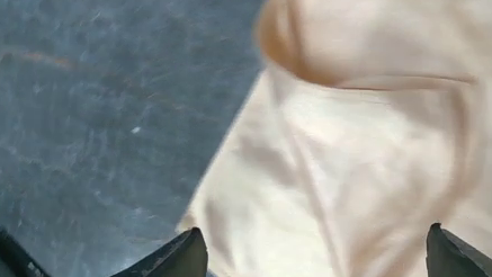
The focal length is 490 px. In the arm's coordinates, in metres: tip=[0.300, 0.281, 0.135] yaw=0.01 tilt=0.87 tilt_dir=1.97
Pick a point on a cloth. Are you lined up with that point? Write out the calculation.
Cloth: pixel (464, 104)
Going straight down, the gripper lands at: (414, 191)
Offset right in the picture ≈ 0.025 m
Offset up in the picture ≈ 0.047 m
Picture right, in the arm's axes = (cos(yaw), sin(yaw)) = (cos(0.01), sin(0.01)) = (1.000, 0.010)
Picture up, in the arm's axes = (-sin(yaw), cos(yaw)) = (-0.010, 1.000)
Move = offset right × picture right + offset up × picture up = 0.025 × (1.000, 0.010) + 0.047 × (-0.010, 1.000) = (0.025, 0.047) m
Goal = tip + move = (0.300, 0.281) + (0.025, 0.047) = (0.325, 0.328) m
Length of the move = √(0.025² + 0.047²) = 0.053 m
Lined up (within 0.02 m)? 0.053 ≥ 0.02, so no
